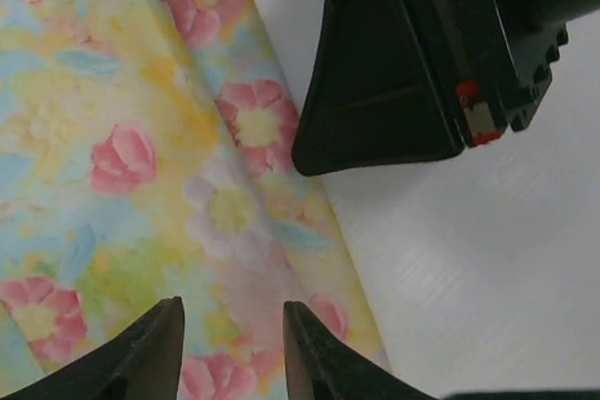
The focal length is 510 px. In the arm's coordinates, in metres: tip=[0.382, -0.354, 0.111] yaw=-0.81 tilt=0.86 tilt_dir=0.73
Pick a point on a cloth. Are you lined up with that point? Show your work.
Cloth: at (69, 163)
Going straight down, the gripper lands at: (234, 285)
Offset right in the image ≈ -0.074 m
Offset up in the image ≈ 0.056 m
Image right, in the arm's axes = (cos(yaw), sin(yaw)) = (cos(-0.81), sin(-0.81)) = (0.689, -0.724)
Image up, in the arm's axes = (-sin(yaw), cos(yaw)) = (0.724, 0.689)
Move = offset right · image right + offset up · image up = -0.074 · (0.689, -0.724) + 0.056 · (0.724, 0.689) = (-0.010, 0.092) m
New position = tip + move = (0.382, -0.354) + (-0.010, 0.092) = (0.372, -0.262) m
Length of the move = √((-0.010)² + 0.092²) = 0.093 m
Lined up (within 0.02 m)? 0.093 ≥ 0.02, so no
